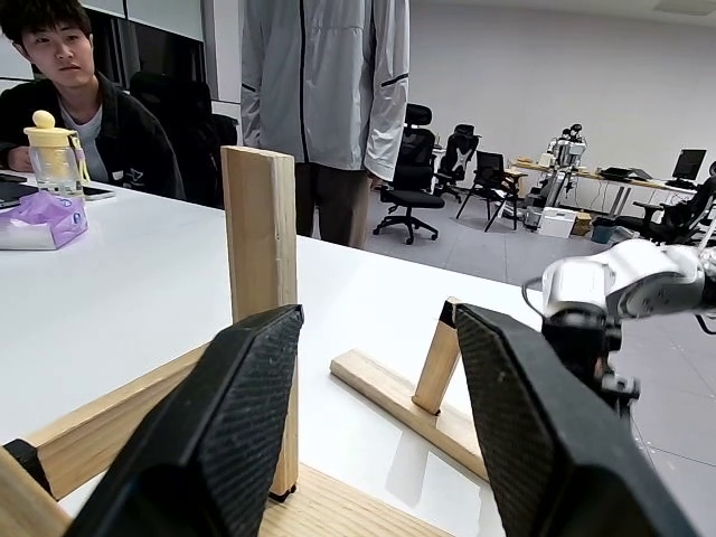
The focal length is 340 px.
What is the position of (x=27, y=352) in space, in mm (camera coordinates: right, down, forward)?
(-354, 65, 349)

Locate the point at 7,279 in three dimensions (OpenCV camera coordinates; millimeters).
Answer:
(-502, -16, 465)

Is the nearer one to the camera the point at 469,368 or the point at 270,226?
the point at 469,368

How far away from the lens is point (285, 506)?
0.226 meters

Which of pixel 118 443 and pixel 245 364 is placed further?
pixel 118 443

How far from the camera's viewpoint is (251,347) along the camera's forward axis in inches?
2.71

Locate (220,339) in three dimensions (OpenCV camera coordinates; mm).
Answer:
(-31, 10, 72)

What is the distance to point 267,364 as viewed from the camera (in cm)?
7.4

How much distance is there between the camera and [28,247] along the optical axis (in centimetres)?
53.8

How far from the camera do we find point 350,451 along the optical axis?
0.295 m

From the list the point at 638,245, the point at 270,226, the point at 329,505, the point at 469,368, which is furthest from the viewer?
the point at 638,245

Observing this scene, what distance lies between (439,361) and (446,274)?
40.0 cm

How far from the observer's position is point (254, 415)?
66mm

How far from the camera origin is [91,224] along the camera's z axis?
0.675 m

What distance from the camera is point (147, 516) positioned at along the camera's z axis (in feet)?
0.157

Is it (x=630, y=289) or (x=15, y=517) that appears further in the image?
(x=630, y=289)

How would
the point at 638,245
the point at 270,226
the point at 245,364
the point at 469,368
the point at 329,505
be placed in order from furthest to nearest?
the point at 638,245 > the point at 329,505 > the point at 270,226 > the point at 469,368 > the point at 245,364

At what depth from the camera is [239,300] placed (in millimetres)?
193

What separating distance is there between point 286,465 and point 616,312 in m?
0.293

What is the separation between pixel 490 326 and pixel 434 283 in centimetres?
55.6

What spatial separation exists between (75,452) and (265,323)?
105 millimetres

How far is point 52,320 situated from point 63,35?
34.33 inches

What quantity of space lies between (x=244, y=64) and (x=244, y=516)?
1.233m
